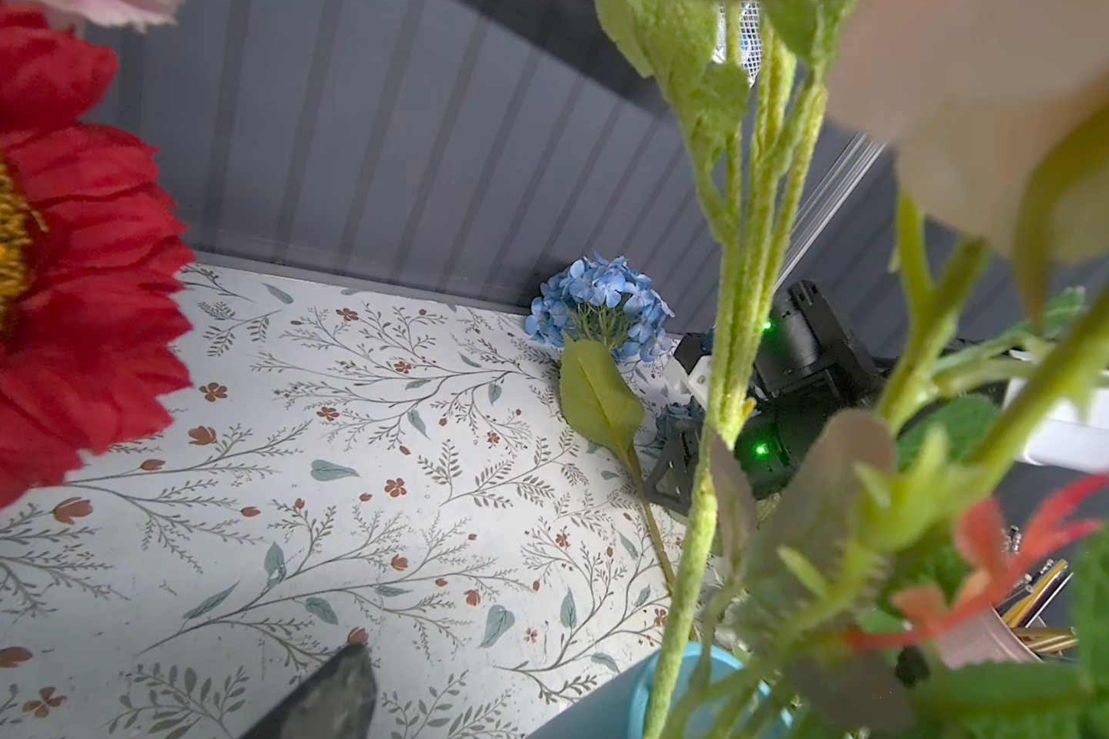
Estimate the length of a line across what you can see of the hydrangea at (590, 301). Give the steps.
Physical size ~ 16.0 cm
Opposite edges: (540, 290), (666, 320)
Apparent size = sqrt((666 - 540)**2 + (320 - 290)**2) = 130 px
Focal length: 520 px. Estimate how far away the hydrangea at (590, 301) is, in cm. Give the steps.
Depth = focal length * physical size / apparent size = 520 * 16.0 / 130 = 64.0 cm
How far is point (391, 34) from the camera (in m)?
0.444
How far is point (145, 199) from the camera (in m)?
0.107
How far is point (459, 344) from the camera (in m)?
0.560
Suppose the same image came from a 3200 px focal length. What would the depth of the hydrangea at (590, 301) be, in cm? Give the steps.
Depth = focal length * physical size / apparent size = 3200 * 16.0 / 130 = 393.8 cm
